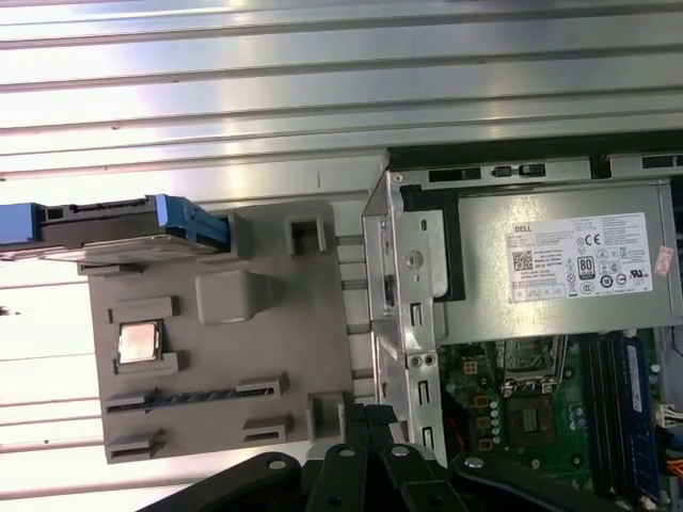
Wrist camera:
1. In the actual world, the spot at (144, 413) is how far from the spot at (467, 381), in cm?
27.8 cm.
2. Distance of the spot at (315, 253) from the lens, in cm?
37.0 cm.
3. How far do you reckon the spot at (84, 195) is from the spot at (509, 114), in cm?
39.2 cm.
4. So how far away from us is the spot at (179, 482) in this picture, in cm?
36.6 cm.
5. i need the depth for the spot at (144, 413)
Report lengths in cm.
36.0 cm.
